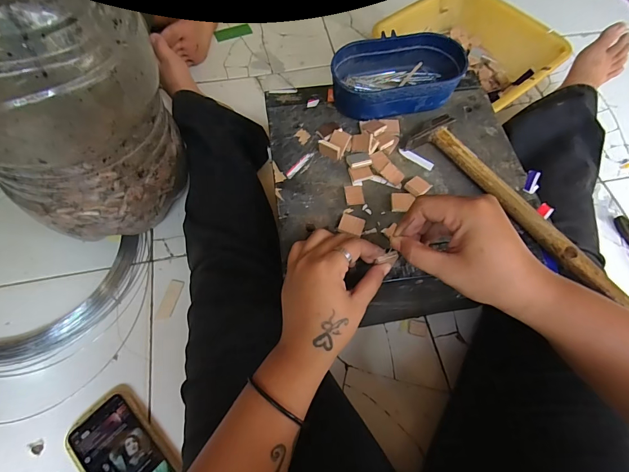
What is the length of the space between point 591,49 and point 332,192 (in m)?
0.58

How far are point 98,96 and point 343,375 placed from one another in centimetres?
43.9

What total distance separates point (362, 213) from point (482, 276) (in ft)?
0.49

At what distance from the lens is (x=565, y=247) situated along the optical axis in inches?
12.73

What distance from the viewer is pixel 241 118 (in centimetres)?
61.0

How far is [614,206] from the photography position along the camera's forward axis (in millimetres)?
598

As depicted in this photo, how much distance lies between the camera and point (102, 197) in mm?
446

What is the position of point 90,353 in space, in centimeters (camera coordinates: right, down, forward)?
(-31.6, 16.6, 48.5)

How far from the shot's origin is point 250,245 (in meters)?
0.46

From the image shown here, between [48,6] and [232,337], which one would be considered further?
[232,337]

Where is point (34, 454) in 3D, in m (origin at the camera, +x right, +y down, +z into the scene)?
(-0.350, 0.272, 0.428)

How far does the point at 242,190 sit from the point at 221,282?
0.15 meters

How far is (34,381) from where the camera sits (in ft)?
1.51

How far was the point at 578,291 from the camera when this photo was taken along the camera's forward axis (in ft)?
0.78

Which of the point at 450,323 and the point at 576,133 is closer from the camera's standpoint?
the point at 450,323

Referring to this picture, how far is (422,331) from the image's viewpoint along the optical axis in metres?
0.51

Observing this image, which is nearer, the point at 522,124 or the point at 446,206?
the point at 446,206

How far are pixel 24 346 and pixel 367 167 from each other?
526 mm

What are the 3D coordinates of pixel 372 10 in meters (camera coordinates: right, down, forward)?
(0.144, -0.562, 0.856)

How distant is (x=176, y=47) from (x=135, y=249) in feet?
1.36

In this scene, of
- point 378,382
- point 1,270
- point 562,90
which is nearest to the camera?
point 378,382

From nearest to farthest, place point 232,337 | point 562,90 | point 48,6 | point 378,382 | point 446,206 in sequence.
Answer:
1. point 446,206
2. point 48,6
3. point 232,337
4. point 378,382
5. point 562,90

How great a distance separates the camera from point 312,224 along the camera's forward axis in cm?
35.3
